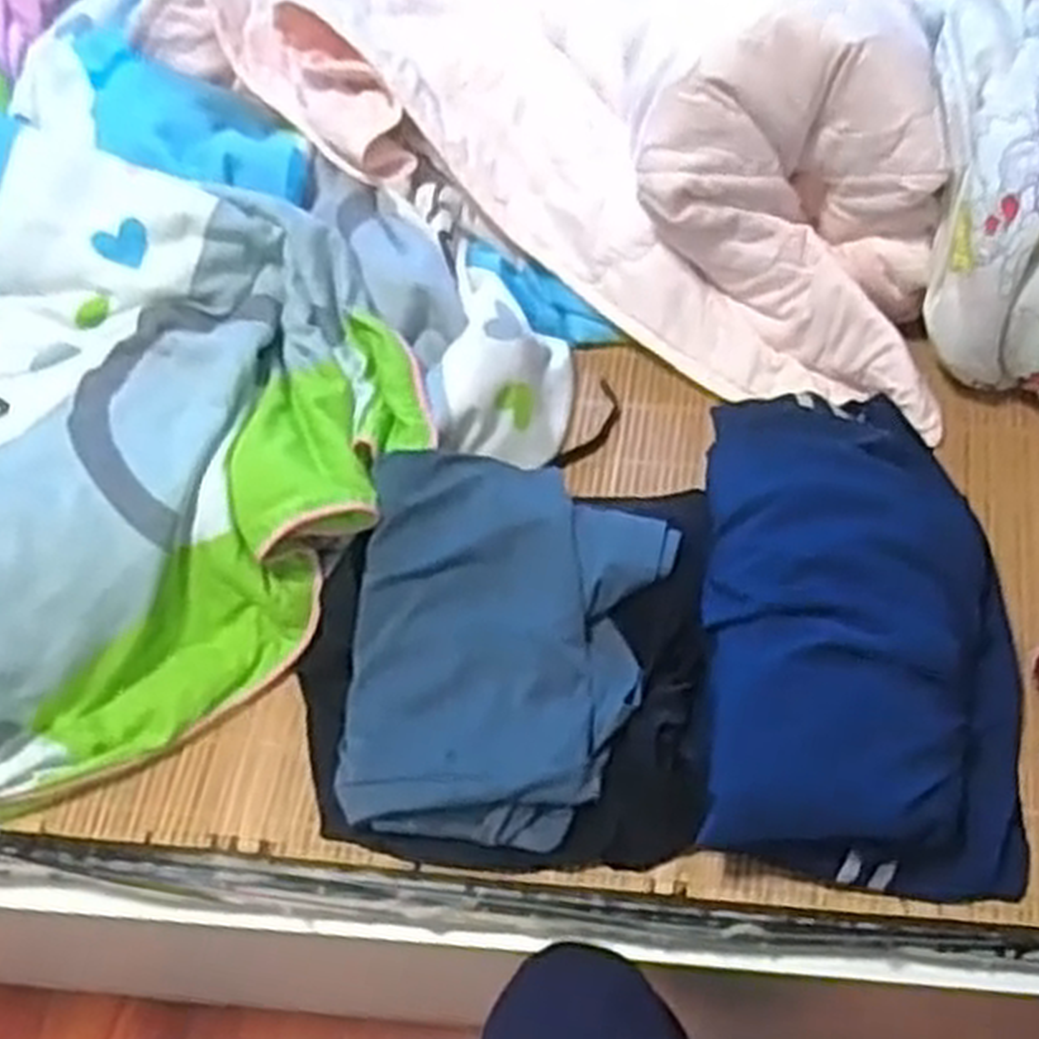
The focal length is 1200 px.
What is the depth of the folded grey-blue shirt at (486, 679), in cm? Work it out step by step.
Edge pixels: (535, 470), (484, 848)
True span ≈ 24.5 cm
Apparent span = √((535 - 484)² + (848 - 470)²) = 381 px
Distance from the camera = focal length · true span / apparent span = 1200 · 24.5 / 381 = 77.2 cm
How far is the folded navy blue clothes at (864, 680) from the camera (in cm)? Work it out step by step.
Edge pixels: (870, 401), (864, 891)
True span ≈ 31.0 cm
Apparent span = √((870 - 864)² + (891 - 401)²) = 490 px
Distance from the camera = focal length · true span / apparent span = 1200 · 31.0 / 490 = 75.9 cm
